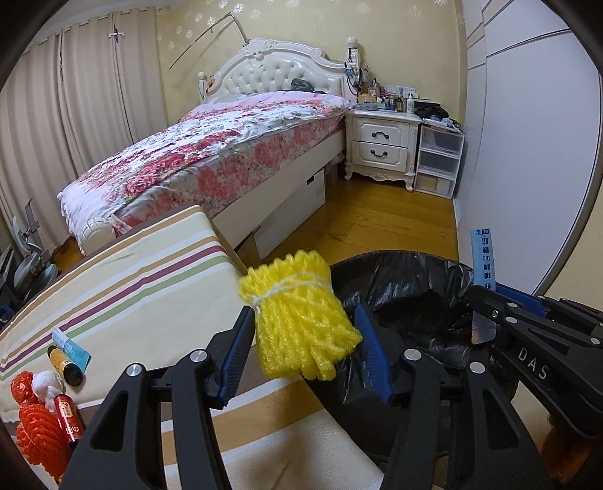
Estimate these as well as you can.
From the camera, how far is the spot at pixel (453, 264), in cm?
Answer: 27.2
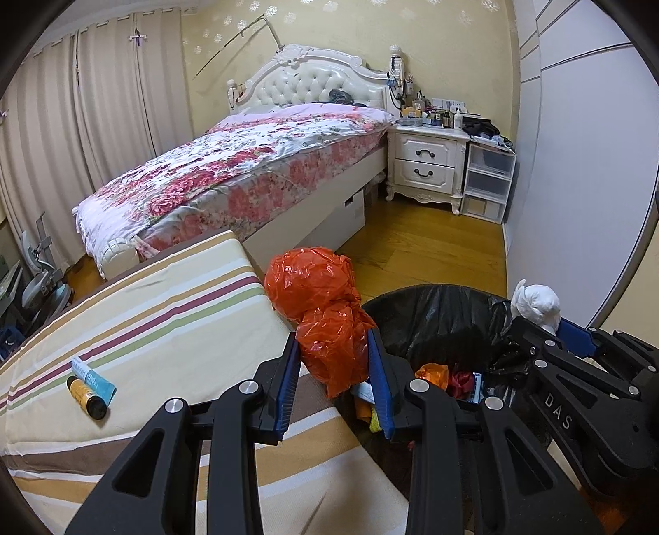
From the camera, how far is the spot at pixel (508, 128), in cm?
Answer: 128.1
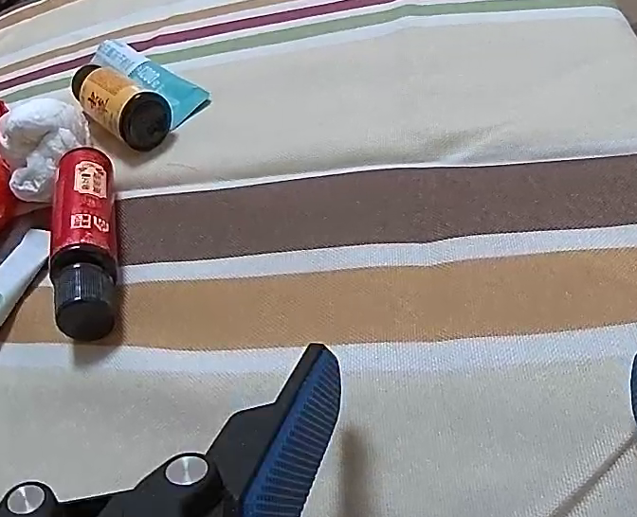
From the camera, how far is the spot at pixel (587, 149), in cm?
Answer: 16.5
